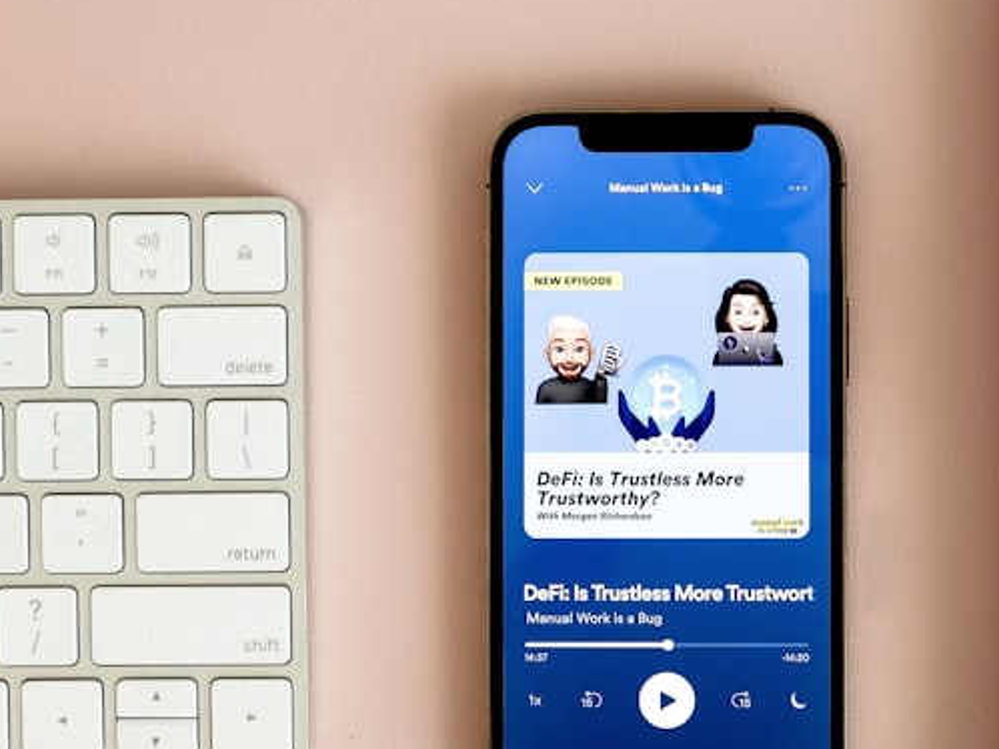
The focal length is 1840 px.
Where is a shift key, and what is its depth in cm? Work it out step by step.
Location: (191, 625)
Edge pixels: (91, 625), (289, 623)
Apparent size = sqrt((289 - 91)^2 + (625 - 623)^2) = 198 px
Actual size ≈ 4.1 cm
Depth = focal length * actual size / apparent size = 1840 * 4.1 / 198 = 38.1 cm
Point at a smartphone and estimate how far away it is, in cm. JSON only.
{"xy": [665, 479], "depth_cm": 37.2}
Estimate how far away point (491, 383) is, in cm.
37.4
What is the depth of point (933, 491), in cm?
37.8
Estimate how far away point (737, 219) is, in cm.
37.2
